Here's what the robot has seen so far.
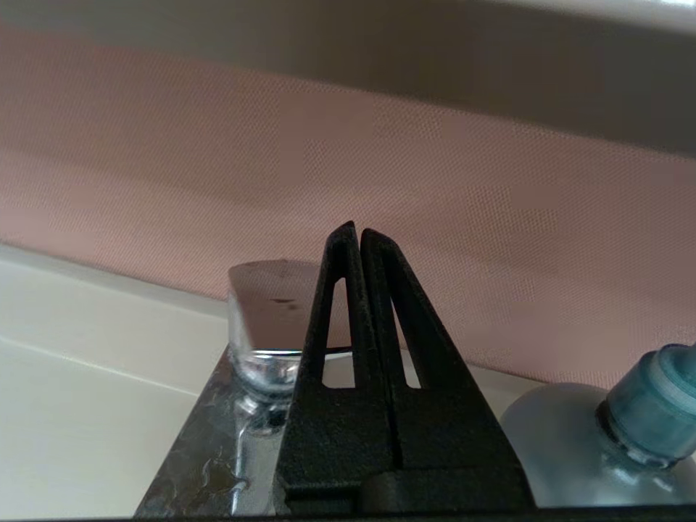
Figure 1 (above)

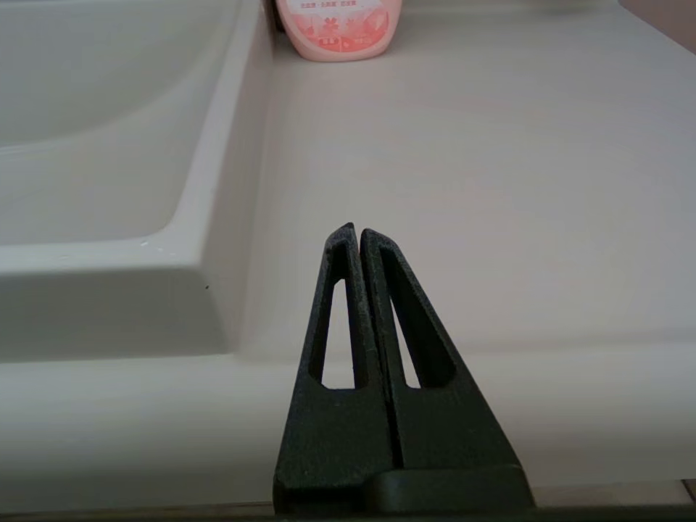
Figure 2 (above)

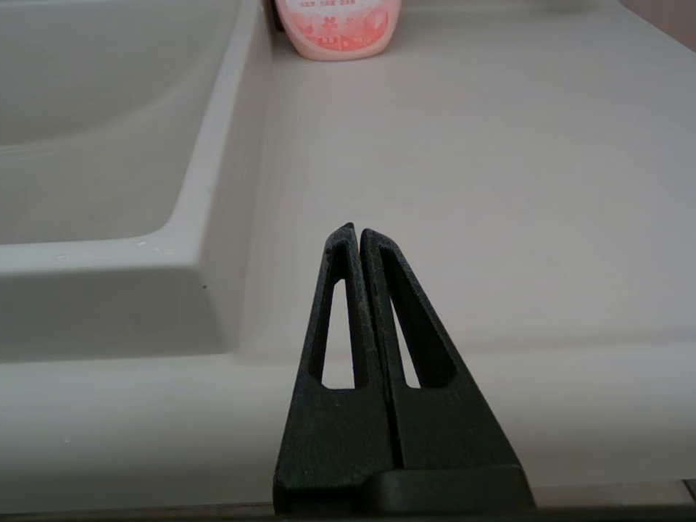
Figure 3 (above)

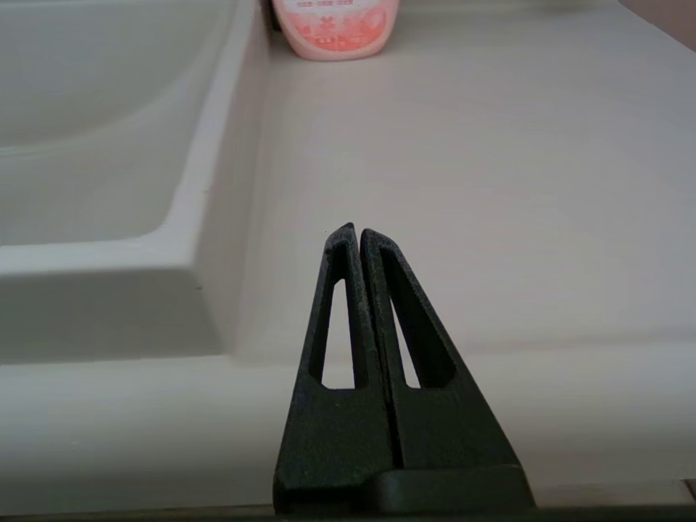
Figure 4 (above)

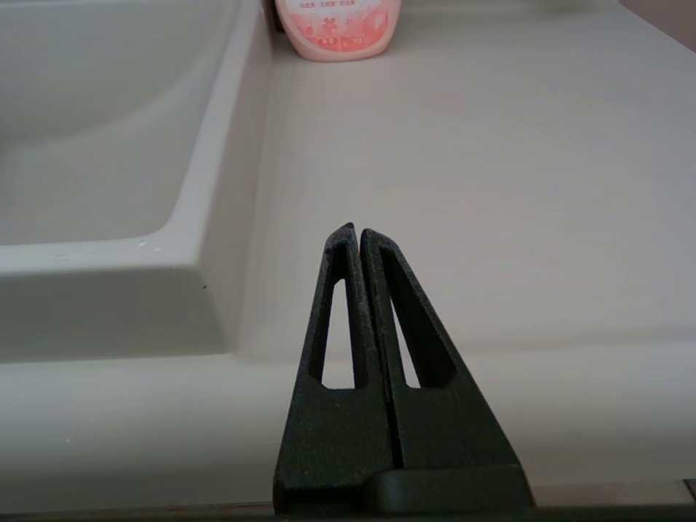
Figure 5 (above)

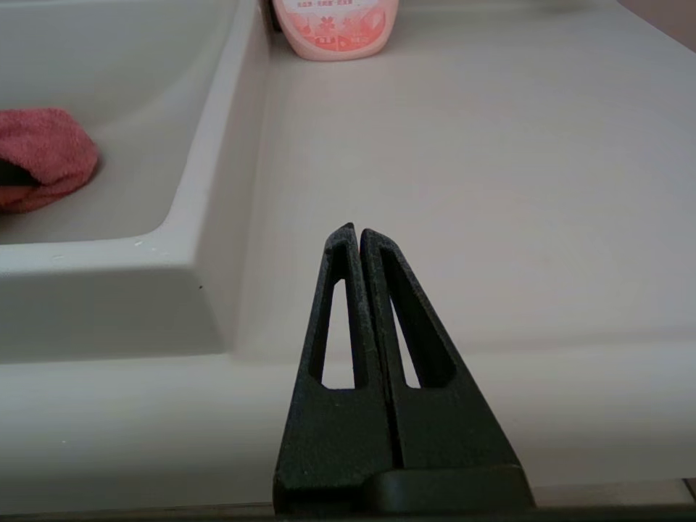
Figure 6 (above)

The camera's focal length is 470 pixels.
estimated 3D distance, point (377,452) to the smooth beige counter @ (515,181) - 252 mm
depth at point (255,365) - 193 mm
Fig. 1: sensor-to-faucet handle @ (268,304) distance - 170 mm
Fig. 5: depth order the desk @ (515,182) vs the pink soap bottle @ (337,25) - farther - The pink soap bottle
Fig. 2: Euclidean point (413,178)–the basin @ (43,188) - 307 mm
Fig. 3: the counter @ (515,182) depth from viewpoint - 289 mm
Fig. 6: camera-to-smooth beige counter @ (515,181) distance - 289 mm
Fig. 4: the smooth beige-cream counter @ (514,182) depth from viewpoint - 288 mm
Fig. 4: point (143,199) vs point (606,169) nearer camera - Point (606,169)
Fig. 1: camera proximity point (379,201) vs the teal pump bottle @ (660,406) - The teal pump bottle @ (660,406)
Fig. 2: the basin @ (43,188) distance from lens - 376 mm
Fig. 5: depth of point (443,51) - 414 mm
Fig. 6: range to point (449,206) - 275 mm
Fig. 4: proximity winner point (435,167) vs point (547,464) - Point (547,464)
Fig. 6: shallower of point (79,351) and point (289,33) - Point (79,351)
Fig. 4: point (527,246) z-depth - 252 mm
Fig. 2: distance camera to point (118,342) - 190 mm
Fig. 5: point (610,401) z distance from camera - 190 mm
